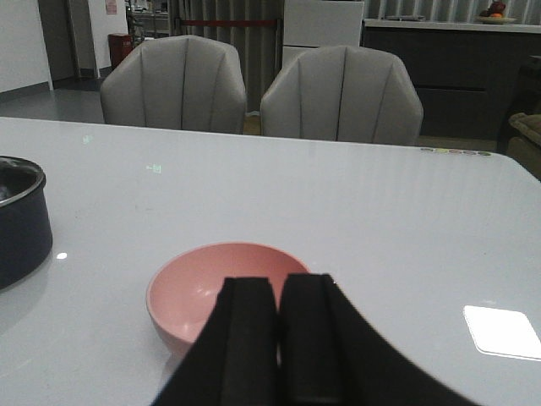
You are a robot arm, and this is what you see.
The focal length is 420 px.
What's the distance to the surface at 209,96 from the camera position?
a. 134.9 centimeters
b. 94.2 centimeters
a
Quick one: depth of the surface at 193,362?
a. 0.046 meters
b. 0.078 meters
b
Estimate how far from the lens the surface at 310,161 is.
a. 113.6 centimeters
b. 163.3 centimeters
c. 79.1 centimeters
c
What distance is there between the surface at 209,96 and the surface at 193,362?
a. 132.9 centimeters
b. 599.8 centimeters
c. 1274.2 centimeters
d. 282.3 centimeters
a
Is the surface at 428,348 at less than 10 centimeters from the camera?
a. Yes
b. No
b
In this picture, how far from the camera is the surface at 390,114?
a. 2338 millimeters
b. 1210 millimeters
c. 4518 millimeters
b
